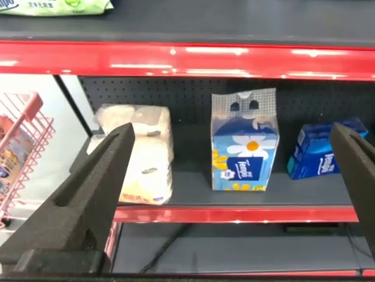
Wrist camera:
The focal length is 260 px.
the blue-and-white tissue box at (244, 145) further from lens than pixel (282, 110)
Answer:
No
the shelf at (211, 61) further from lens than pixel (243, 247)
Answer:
No
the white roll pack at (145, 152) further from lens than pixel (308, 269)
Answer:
No
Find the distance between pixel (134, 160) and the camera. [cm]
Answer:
54.1 cm from the camera.
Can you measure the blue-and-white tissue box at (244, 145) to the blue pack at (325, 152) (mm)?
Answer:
I'd say 213 mm.
